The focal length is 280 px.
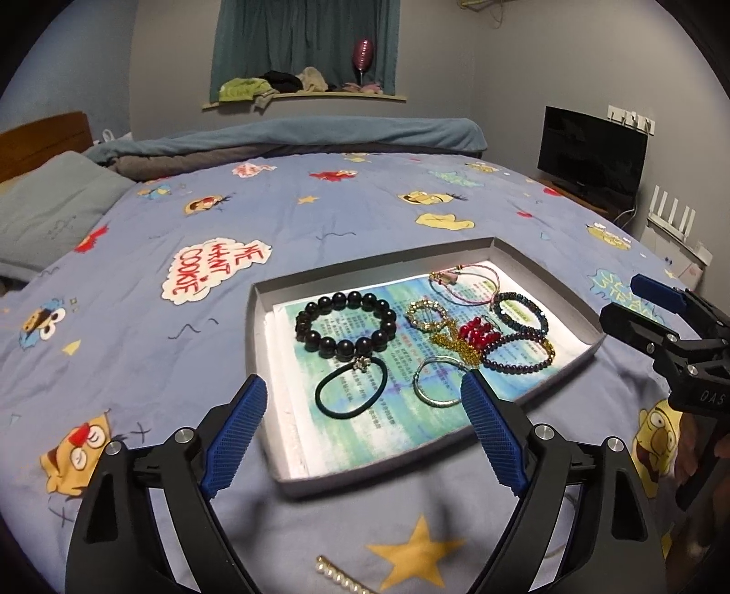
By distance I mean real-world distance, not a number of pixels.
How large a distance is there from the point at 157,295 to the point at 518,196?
0.80 meters

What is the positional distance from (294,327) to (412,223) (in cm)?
27.3

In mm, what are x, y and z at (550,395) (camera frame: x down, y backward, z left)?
(74, -178, -146)

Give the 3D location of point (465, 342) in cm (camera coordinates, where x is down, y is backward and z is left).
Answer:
(3.4, -23.0, -8.7)

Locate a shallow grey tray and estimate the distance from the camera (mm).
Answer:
[259, 347], 216 mm

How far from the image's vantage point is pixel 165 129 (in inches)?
56.81

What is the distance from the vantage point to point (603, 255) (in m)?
0.39

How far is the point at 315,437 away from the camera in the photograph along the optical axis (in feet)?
0.54

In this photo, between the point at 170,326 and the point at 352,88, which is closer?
the point at 170,326

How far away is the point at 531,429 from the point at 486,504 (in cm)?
9.9

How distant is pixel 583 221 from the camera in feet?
1.76

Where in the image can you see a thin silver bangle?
[437,389]

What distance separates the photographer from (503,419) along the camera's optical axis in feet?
0.26

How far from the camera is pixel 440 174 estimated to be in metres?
0.75

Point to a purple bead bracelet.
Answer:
(518,354)

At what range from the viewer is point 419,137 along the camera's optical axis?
103.8cm

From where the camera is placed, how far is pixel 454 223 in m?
0.44

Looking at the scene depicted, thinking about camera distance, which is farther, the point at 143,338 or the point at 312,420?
the point at 143,338

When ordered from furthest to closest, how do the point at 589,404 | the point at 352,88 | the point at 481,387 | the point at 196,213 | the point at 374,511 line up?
the point at 352,88 > the point at 196,213 > the point at 589,404 > the point at 374,511 > the point at 481,387

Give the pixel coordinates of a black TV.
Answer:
(591, 151)

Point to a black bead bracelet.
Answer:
(345,329)

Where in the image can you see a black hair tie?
(351, 392)

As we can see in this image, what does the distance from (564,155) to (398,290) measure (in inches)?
65.30
